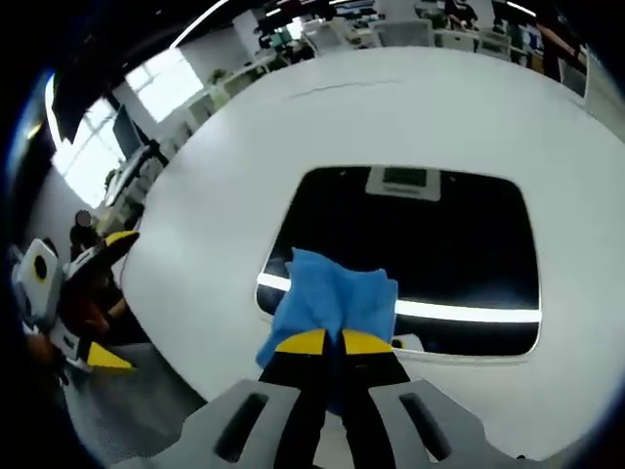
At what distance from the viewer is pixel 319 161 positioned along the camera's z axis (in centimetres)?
23.4

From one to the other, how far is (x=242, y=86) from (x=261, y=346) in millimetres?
4264

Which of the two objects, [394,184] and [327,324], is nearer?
[327,324]

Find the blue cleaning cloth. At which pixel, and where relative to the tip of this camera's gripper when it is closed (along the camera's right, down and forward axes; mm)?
(332, 297), offset (-6, -21, -10)

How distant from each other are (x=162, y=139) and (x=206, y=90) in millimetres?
1447

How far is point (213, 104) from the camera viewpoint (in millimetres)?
3182

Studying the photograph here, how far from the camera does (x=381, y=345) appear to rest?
87 millimetres

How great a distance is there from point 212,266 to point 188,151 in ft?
1.709

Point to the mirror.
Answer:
[430,245]

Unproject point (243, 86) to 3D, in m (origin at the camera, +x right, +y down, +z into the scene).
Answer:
(-1.511, -2.880, 2.868)

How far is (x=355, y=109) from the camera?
282 mm

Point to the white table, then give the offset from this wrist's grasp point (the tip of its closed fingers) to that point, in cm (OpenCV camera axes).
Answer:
(225, 167), offset (-18.6, -18.3, 19.2)

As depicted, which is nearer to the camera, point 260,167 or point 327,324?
point 327,324

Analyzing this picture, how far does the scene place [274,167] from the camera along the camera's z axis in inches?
10.21

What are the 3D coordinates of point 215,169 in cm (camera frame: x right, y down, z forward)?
(-20.4, -13.2, 33.3)

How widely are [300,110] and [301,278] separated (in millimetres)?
353

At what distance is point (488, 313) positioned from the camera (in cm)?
9.8

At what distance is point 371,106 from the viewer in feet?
0.908

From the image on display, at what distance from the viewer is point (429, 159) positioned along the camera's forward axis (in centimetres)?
18.4

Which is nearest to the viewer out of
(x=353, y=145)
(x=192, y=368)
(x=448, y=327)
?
(x=448, y=327)
